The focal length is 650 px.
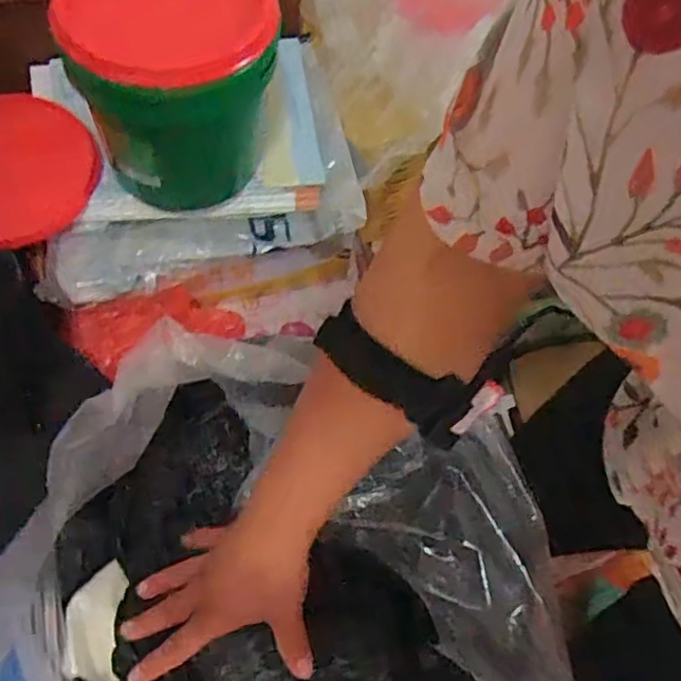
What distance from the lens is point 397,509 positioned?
0.47 meters

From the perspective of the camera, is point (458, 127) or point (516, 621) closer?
point (458, 127)

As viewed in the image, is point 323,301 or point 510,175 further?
point 323,301

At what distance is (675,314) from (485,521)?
0.743 feet

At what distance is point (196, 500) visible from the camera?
1.989 feet

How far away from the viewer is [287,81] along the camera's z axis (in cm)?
77.8

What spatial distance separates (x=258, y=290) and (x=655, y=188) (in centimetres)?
57.7

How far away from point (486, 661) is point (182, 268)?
0.45 meters

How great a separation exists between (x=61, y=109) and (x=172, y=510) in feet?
1.49

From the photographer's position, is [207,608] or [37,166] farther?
[37,166]

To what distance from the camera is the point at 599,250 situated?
10.59 inches

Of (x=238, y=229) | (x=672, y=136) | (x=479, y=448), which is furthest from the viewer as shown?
(x=238, y=229)

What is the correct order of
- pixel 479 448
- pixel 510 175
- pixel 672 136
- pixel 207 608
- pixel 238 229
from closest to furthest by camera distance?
pixel 672 136 → pixel 510 175 → pixel 207 608 → pixel 479 448 → pixel 238 229

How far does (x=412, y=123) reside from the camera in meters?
0.79

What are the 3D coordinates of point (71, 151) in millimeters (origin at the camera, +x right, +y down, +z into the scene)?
(-310, -217, 727)

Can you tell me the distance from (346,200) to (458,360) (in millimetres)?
411

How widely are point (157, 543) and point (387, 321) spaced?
1.223 feet

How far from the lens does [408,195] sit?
0.92 m

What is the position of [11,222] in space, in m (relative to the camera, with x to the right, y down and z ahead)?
(-0.382, -0.136, 0.729)

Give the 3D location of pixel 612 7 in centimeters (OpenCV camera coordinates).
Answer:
(8.5, -10.4, 20.8)

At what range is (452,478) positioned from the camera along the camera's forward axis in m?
0.46

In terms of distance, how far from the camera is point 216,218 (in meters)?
0.71

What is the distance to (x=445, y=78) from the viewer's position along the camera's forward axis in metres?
0.77
